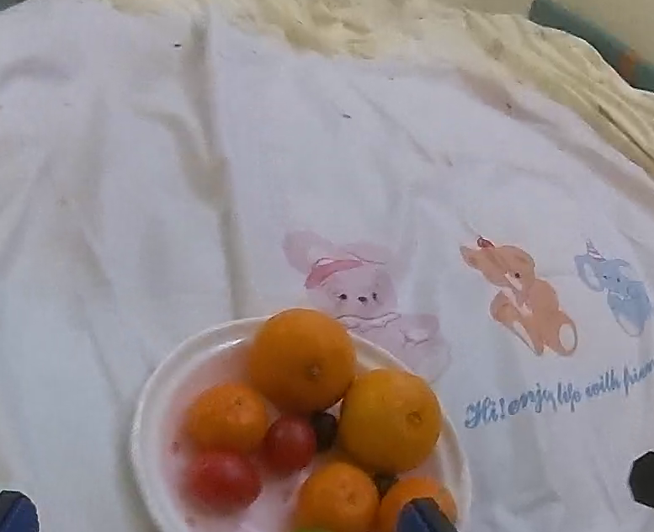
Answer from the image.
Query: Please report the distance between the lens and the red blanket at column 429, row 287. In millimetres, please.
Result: I can't find the red blanket in this picture.
Query: Need to know if the point at column 454, row 266 is further from the camera than the point at column 633, row 192. (Y/N)
Result: N
Query: In this picture, how far from the camera is the sheet at column 129, row 202 (millimetres)?
Result: 394 mm
